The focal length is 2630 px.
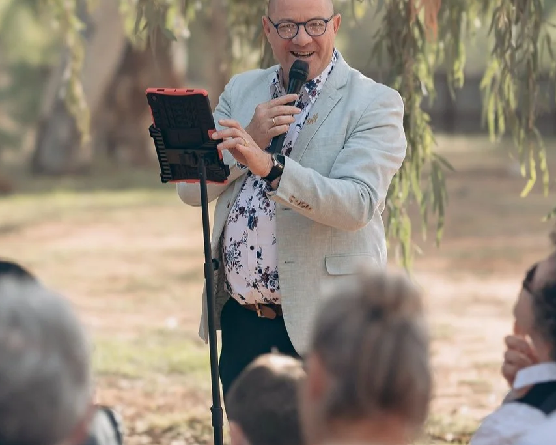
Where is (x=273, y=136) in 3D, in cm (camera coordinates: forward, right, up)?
(782, -1, 26)

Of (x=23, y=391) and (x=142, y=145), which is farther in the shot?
(x=142, y=145)

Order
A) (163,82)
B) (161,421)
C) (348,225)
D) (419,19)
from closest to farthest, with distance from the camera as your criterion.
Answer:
(348,225) < (419,19) < (161,421) < (163,82)

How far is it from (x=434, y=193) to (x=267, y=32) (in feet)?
10.9

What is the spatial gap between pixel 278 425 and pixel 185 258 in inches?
952

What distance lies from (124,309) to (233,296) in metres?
14.3

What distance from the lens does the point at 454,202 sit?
38.7 metres

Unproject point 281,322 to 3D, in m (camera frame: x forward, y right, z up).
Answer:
(8.37, 0.01, -0.32)

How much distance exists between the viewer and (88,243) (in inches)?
1235

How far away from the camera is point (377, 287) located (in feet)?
13.0

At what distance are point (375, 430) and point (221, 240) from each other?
4.67 m

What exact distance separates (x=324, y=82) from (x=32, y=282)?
3.30 m

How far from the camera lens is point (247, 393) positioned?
4.98m

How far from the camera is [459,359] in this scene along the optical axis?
59.3 feet

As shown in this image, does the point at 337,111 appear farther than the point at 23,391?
Yes

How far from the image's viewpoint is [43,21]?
32.2 metres

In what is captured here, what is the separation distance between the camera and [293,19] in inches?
316

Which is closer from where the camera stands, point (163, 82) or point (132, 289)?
point (132, 289)

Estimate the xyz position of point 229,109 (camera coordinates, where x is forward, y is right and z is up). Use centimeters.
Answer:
(882, -16, 38)

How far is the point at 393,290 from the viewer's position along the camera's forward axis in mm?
3946

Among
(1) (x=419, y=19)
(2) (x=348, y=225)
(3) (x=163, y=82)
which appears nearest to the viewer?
(2) (x=348, y=225)

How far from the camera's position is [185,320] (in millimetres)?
21669

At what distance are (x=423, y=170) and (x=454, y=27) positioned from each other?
1002 millimetres
